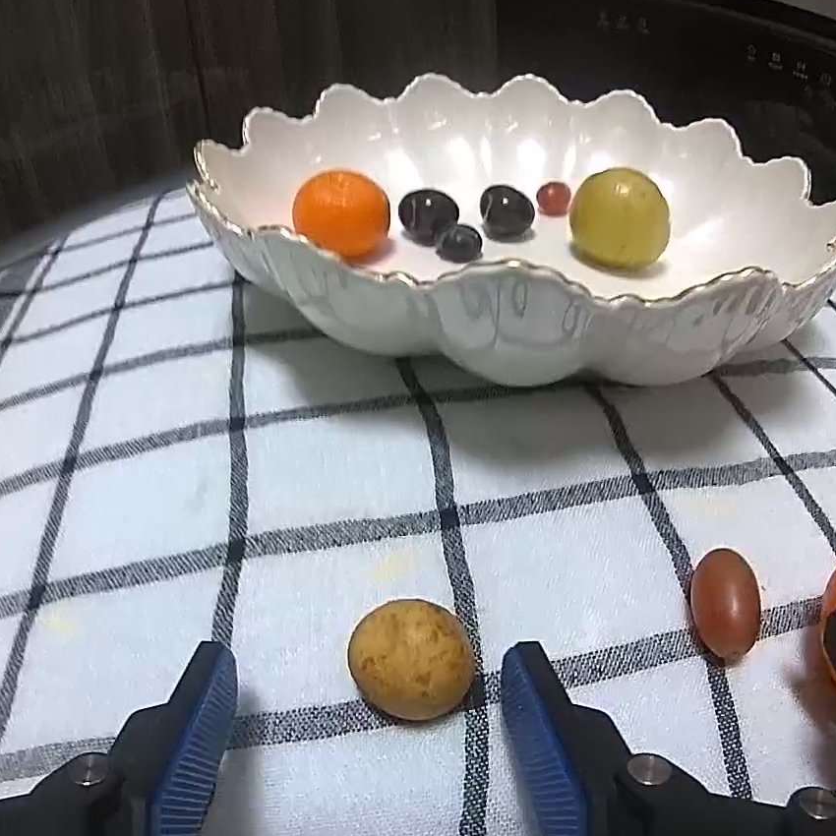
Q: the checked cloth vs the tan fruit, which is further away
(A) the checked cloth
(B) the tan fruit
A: A
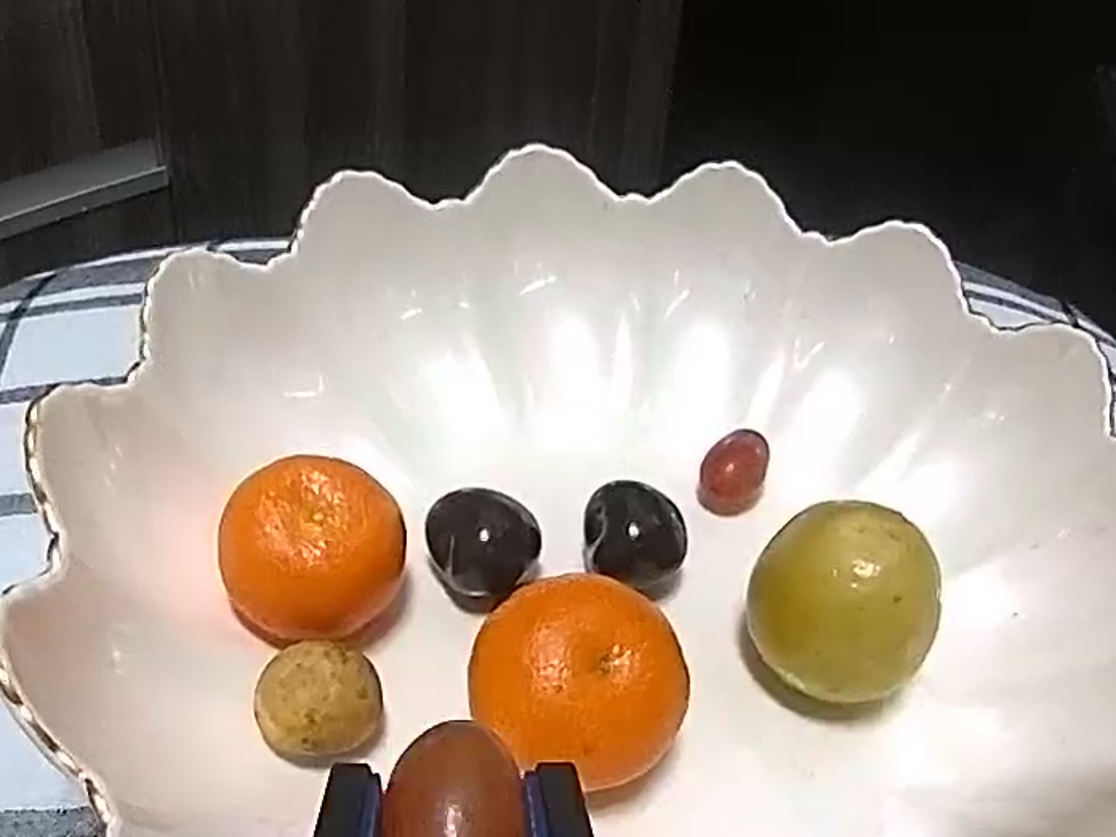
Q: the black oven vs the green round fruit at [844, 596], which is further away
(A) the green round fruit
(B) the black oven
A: B
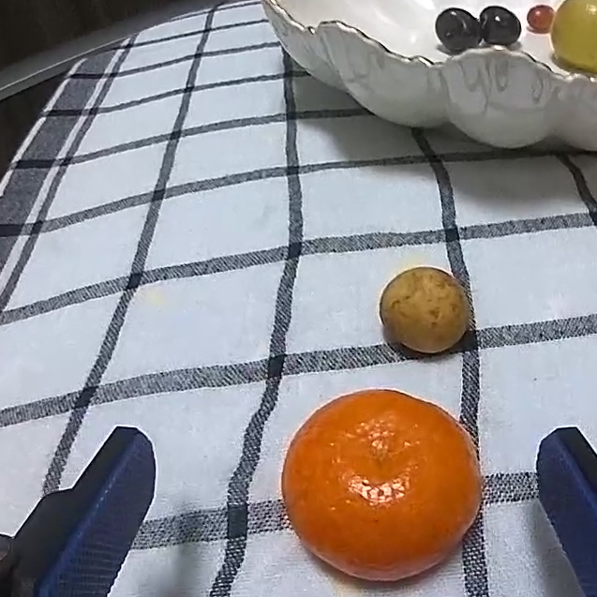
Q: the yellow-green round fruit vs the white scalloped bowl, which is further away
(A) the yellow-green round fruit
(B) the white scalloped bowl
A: A
